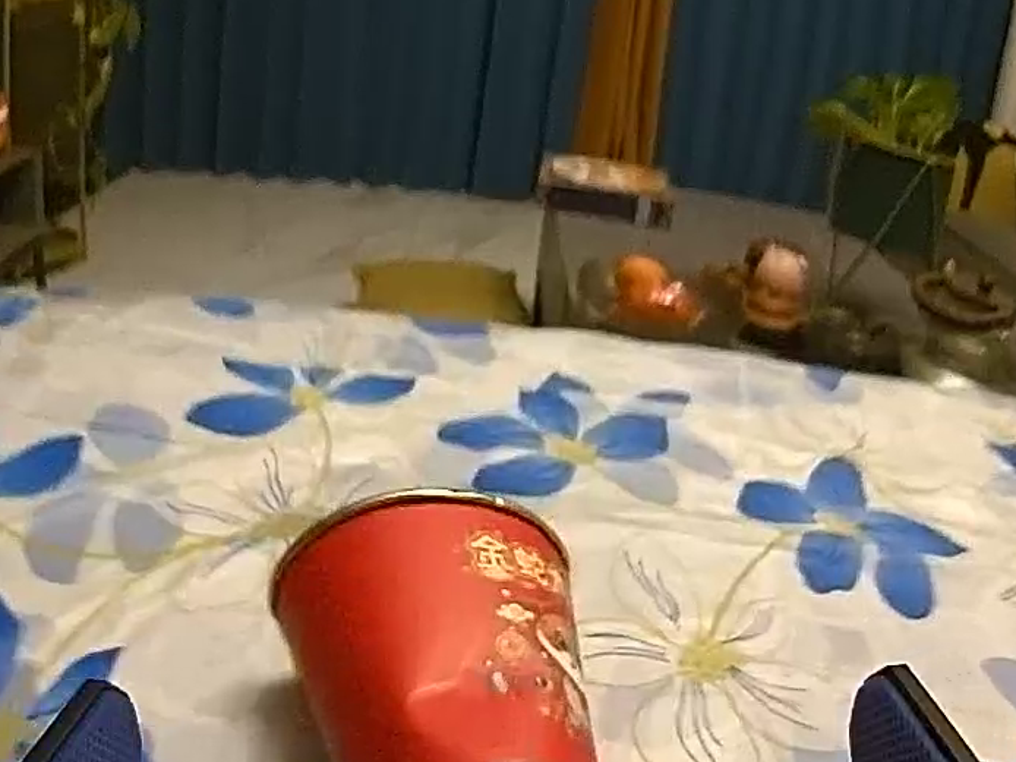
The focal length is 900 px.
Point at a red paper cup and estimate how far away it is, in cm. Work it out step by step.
Position in the image: (420, 608)
Endpoints: (320, 732), (576, 639)
Apparent size = √((576 − 320)² + (732 − 639)²) = 272 px
Actual size ≈ 6.3 cm
Depth = focal length × actual size / apparent size = 900 × 6.3 / 272 = 20.8 cm
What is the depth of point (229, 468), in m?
0.330
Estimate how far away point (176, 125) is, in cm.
291.7
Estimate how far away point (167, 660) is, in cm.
24.2
